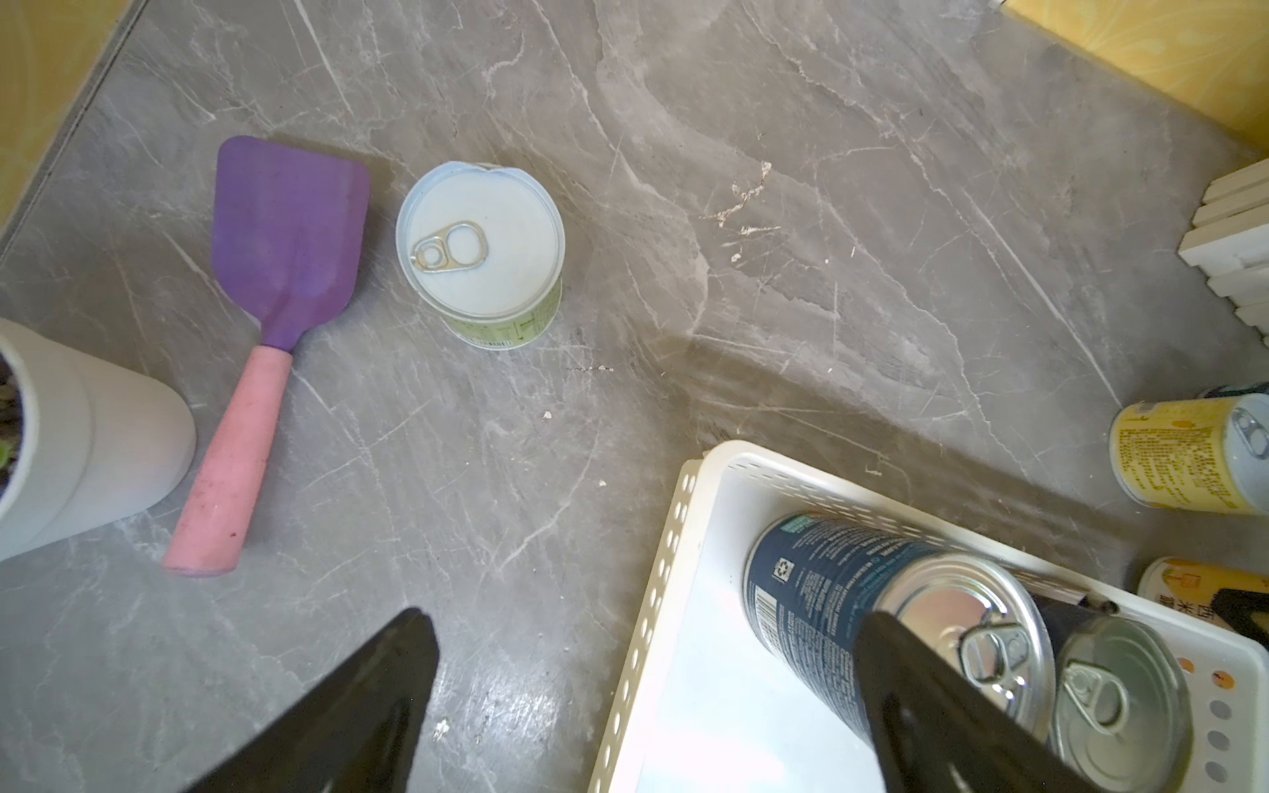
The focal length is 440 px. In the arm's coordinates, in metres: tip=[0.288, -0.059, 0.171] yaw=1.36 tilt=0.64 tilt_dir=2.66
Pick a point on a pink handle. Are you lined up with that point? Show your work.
Pink handle: at (236, 463)
Spot straight below the gripper: (581, 519)
Gap right in the picture ≈ -0.164 m
Gap up in the picture ≈ 0.032 m
Picture right, in the arm's axes = (cos(yaw), sin(yaw)) = (cos(1.36), sin(1.36)) = (0.209, 0.978)
Picture up, in the arm's axes = (-sin(yaw), cos(yaw)) = (-0.978, 0.209)
Move = gap right · picture right + gap up · picture up = -0.164 · (0.209, 0.978) + 0.032 · (-0.978, 0.209) = (-0.066, -0.154) m
New position = tip + move = (0.288, -0.059) + (-0.066, -0.154) = (0.222, -0.213) m
Length of the move = √((-0.066)² + (-0.154)²) = 0.168 m
Lined up (within 0.02 m)? 0.168 ≥ 0.02, so no
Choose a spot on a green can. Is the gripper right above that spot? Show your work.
Green can: at (480, 249)
Spot straight below the gripper: (581, 519)
Gap right in the picture ≈ -0.053 m
Gap up in the picture ≈ 0.126 m
Picture right, in the arm's axes = (cos(yaw), sin(yaw)) = (cos(1.36), sin(1.36)) = (0.209, 0.978)
Picture up, in the arm's axes = (-sin(yaw), cos(yaw)) = (-0.978, 0.209)
Move = gap right · picture right + gap up · picture up = -0.053 · (0.209, 0.978) + 0.126 · (-0.978, 0.209) = (-0.134, -0.025) m
New position = tip + move = (0.288, -0.059) + (-0.134, -0.025) = (0.154, -0.084) m
Length of the move = √((-0.134)² + (-0.025)²) = 0.136 m
Lined up (within 0.02 m)? 0.136 ≥ 0.02, so no
